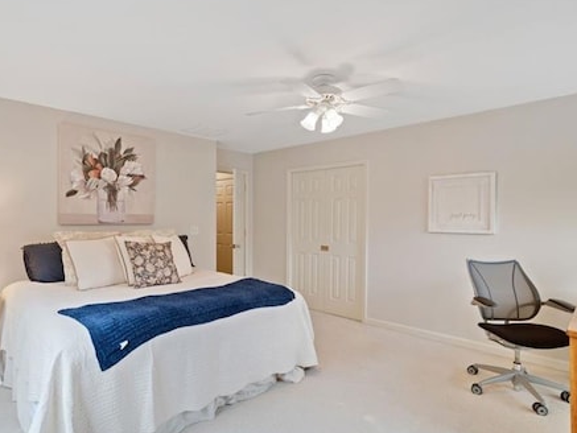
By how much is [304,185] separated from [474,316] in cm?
255

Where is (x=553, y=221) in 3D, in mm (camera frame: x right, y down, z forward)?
(2247, 41, 3272)

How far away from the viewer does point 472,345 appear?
11.9 ft

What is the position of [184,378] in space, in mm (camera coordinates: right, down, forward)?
(-622, 953, 2077)

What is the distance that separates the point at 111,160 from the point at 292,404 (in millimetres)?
2900

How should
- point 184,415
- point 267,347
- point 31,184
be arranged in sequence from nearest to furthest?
point 184,415, point 267,347, point 31,184

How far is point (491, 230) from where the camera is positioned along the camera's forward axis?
11.7 ft

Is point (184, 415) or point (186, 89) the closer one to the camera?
point (184, 415)

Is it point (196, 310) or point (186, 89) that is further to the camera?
point (186, 89)

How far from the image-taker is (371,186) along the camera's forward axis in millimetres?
4366

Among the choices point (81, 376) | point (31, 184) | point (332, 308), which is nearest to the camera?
point (81, 376)

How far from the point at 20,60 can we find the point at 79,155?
1.27 metres

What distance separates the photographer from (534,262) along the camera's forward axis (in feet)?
11.0

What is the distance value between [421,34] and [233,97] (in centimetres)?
154

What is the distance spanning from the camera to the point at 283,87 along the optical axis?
111 inches

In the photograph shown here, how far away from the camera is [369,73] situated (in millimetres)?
2579

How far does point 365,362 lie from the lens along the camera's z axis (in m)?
3.21

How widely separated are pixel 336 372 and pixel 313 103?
7.02ft

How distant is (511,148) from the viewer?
137 inches

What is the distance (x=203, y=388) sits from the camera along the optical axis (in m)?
2.16

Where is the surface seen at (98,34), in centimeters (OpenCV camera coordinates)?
(-108, -103, 198)

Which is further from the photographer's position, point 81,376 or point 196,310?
point 196,310

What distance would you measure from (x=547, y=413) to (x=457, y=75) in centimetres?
233
